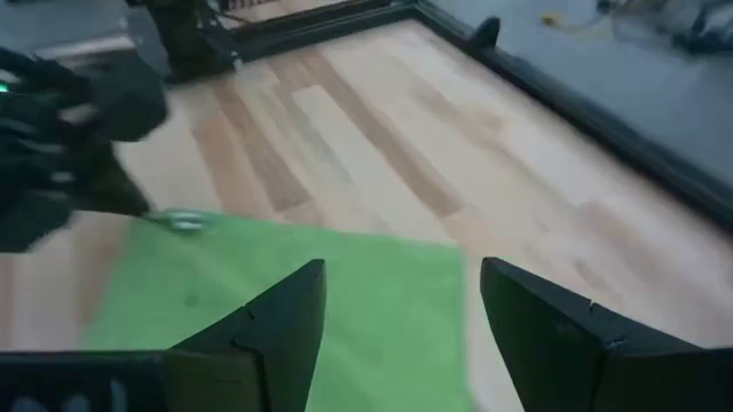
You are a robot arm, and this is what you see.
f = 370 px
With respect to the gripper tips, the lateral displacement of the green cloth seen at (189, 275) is 7 in to the left.
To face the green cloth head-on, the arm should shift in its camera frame down.
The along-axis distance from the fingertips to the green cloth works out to 7 in.
